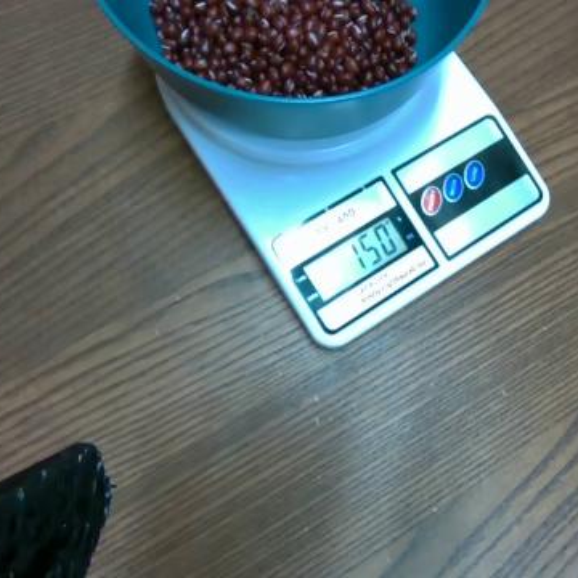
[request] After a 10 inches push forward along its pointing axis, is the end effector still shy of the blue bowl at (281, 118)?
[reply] No
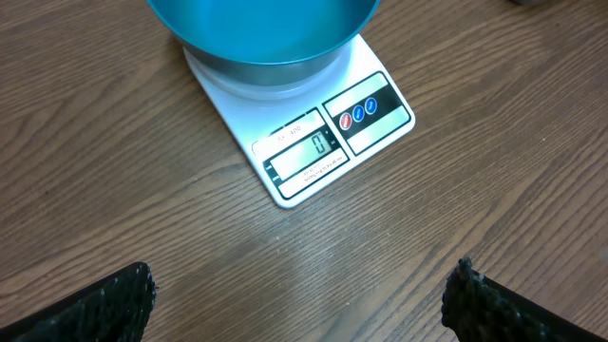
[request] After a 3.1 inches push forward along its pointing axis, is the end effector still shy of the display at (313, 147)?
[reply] Yes
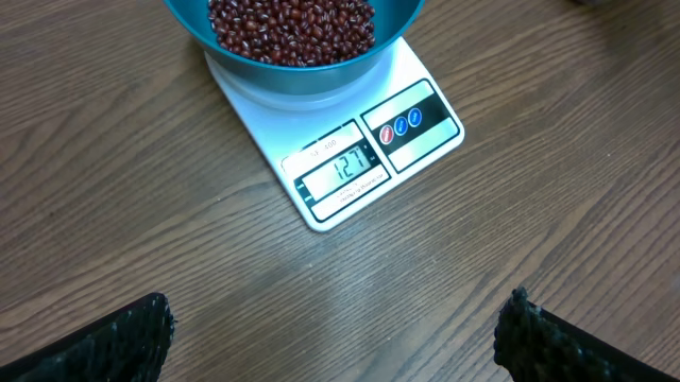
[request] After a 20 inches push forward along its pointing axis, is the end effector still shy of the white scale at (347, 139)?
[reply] No
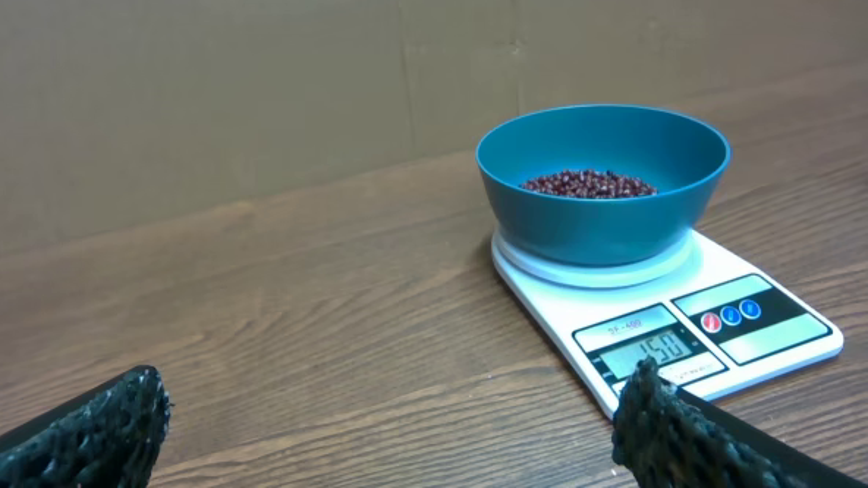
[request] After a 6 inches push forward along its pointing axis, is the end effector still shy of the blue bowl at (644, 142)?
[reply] Yes
